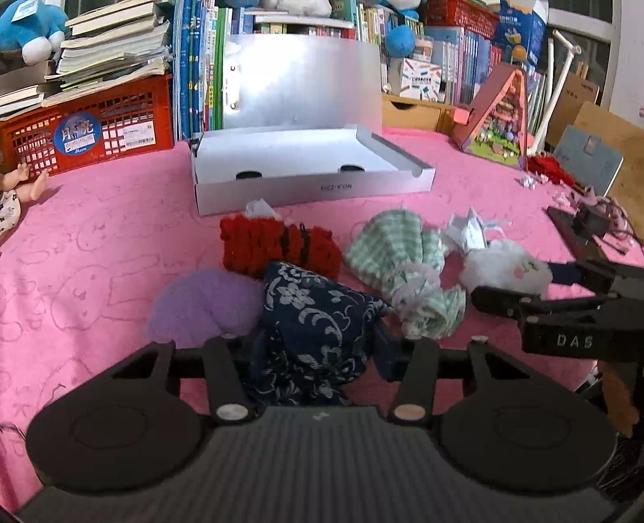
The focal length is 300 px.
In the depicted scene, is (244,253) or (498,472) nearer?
(498,472)

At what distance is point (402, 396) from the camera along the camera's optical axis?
67 millimetres

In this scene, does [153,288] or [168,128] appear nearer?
[153,288]

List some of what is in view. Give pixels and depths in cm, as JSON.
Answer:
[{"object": "navy pouch", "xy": [318, 310], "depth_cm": 13.9}]

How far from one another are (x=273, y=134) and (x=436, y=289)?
0.397m

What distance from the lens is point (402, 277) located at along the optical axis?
0.197 metres

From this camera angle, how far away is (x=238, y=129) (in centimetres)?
45.0

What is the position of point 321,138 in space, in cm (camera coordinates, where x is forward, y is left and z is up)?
(50.5, 0.1, 20.3)

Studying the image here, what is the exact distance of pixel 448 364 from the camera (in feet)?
0.294

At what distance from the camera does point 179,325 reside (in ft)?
0.472

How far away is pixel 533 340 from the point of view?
12.2cm

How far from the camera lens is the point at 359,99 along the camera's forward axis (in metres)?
0.546

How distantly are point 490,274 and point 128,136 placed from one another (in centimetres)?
56.3

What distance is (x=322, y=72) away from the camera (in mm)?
506

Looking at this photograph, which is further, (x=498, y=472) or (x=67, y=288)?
(x=67, y=288)

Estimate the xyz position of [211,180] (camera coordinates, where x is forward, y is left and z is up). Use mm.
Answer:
(342, 135, 89)

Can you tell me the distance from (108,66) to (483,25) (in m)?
0.903

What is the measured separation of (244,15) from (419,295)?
0.561 meters
